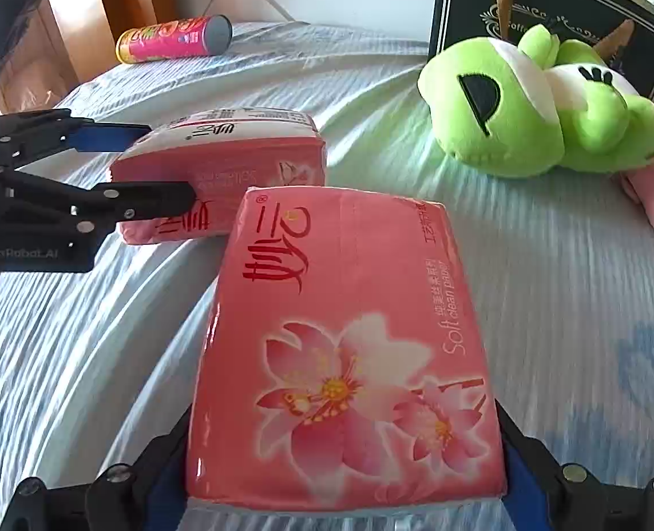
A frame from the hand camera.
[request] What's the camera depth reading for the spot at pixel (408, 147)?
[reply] Its depth is about 11.6 inches.
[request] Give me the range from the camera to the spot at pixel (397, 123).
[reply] Depth: 12.5 inches.
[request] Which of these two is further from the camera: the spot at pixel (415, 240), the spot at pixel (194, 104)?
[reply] The spot at pixel (194, 104) is further away.
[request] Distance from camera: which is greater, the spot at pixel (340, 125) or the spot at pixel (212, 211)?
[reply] That's the spot at pixel (340, 125).
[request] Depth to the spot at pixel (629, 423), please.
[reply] That's 5.8 inches.
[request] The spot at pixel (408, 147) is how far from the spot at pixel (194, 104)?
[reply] Straight line: 9.7 inches.
